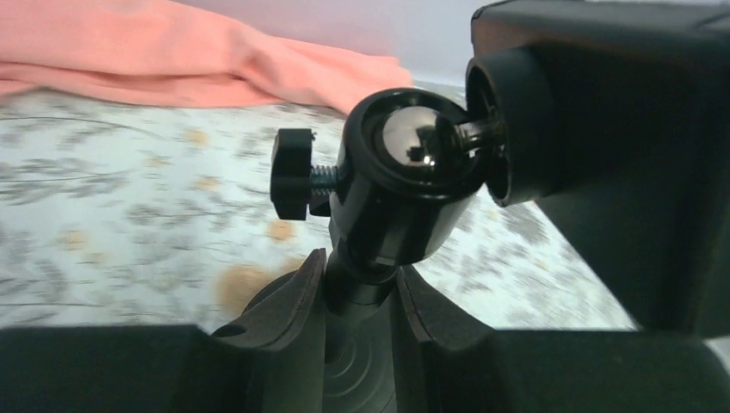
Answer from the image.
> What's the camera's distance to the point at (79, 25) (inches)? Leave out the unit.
10.8
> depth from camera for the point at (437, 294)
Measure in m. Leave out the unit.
0.097
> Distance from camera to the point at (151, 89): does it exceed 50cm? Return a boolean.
false
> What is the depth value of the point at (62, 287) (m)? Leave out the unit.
0.208
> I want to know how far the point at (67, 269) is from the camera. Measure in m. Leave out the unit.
0.214
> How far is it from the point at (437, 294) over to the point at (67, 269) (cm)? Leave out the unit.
22.6
